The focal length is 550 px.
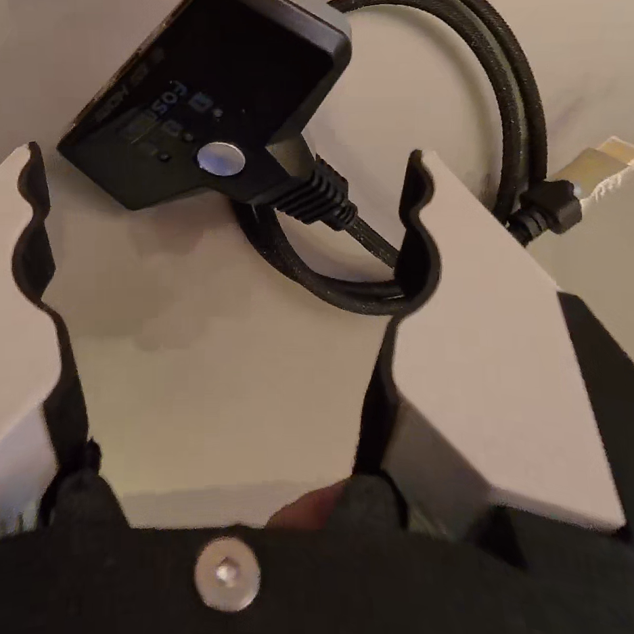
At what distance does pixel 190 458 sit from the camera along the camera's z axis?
225 millimetres

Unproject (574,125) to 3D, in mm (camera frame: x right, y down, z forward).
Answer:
(114, -91, 258)

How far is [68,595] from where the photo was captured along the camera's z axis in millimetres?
51

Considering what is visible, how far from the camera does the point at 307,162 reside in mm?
162

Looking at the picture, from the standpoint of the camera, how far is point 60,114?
0.17 metres

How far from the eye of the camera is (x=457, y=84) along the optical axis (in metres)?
0.23

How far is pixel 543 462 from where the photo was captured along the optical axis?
2.90 inches

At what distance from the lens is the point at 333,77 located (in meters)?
0.13

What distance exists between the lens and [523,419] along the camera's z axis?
0.254 feet

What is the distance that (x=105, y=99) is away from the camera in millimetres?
136
